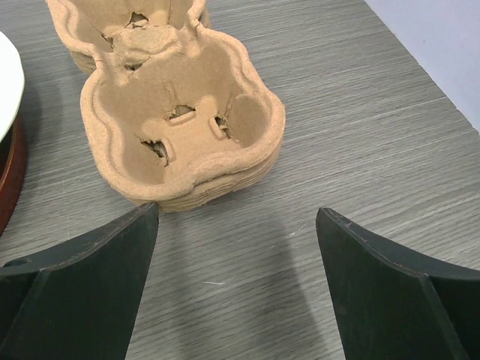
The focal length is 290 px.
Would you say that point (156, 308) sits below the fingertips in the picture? Yes.
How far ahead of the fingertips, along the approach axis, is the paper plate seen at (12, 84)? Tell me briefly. It's 9.8 centimeters.
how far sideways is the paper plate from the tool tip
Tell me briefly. 15.7 centimeters to the left or so.
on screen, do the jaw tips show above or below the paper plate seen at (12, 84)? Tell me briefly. The jaw tips appear below the paper plate seen at (12, 84) in the camera image.
